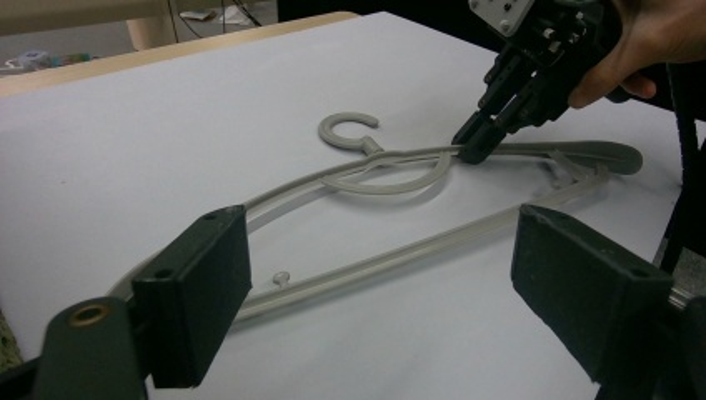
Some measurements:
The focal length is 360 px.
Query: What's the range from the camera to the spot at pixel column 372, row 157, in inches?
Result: 12.3 in.
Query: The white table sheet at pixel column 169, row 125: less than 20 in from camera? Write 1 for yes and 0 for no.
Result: 1
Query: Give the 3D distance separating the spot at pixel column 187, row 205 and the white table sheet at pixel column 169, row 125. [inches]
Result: 4.4 in.
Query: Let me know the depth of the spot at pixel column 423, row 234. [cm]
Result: 26.4 cm.
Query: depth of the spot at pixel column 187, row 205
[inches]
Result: 10.2 in.
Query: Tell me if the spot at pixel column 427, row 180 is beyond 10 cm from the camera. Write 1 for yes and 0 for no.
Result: 1
